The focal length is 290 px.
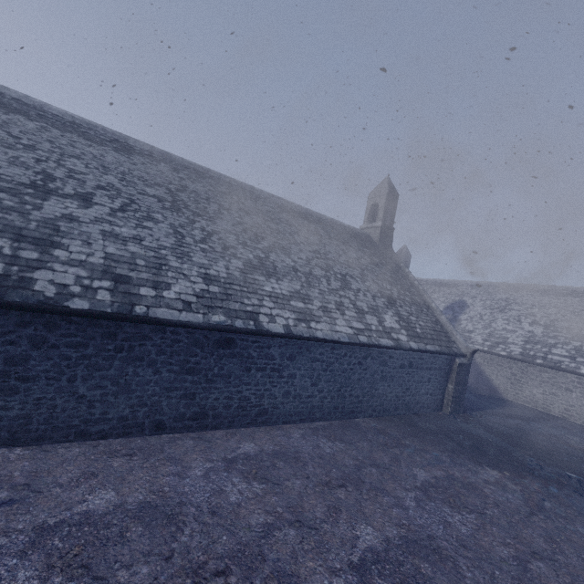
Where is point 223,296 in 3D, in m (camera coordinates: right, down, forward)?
(-1.99, 0.12, 8.45)

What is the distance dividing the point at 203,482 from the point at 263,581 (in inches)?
88.8

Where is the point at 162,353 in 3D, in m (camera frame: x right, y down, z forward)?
(-3.15, 1.50, 7.12)

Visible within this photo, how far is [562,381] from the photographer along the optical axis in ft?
58.5

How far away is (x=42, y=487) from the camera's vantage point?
4949mm

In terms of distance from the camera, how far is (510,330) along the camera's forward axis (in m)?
22.0

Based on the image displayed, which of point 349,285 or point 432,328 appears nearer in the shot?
point 349,285

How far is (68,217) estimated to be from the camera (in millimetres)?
7492

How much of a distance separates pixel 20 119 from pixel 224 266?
8.15 m

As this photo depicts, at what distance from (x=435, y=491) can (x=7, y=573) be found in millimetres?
7978

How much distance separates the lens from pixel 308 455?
25.1 ft

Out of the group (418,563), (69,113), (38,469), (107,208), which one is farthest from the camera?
(69,113)

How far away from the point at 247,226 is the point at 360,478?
9.28 metres

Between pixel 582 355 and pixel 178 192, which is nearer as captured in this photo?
pixel 178 192

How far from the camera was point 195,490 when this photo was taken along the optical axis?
5.59 meters

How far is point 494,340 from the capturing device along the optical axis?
21875 mm

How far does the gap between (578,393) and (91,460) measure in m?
23.9

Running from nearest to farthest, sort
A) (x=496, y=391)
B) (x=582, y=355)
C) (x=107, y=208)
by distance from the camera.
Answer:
(x=107, y=208), (x=582, y=355), (x=496, y=391)

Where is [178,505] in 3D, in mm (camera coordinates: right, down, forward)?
(-1995, 3759, 5129)

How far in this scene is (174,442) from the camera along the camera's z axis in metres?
7.07

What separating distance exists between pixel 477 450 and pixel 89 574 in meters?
11.3

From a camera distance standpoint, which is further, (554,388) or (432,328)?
(554,388)

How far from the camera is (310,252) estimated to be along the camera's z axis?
43.1 feet
